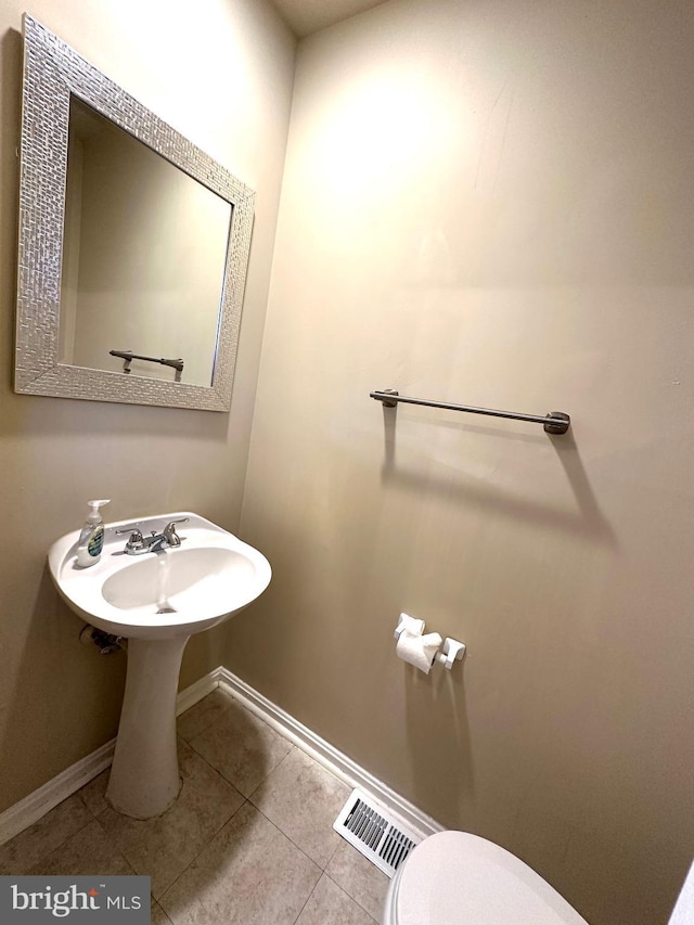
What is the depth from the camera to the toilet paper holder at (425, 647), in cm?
105.0
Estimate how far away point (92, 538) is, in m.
0.934
